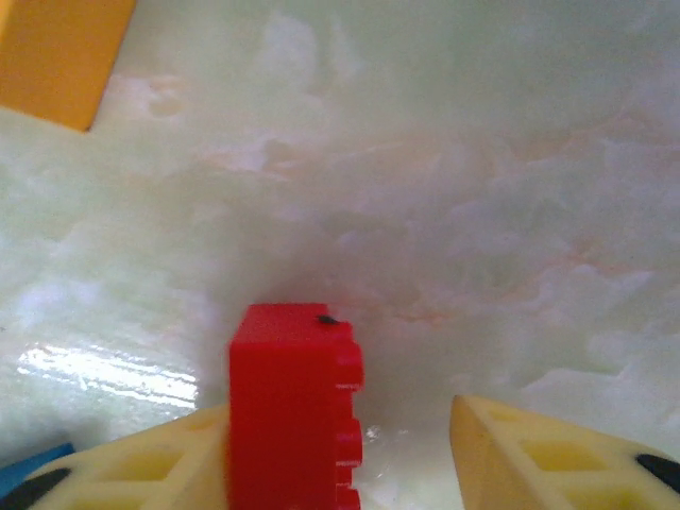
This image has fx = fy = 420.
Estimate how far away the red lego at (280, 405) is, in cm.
7.5
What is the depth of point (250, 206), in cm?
10.1
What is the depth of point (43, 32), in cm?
7.2
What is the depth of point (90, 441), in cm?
10.5
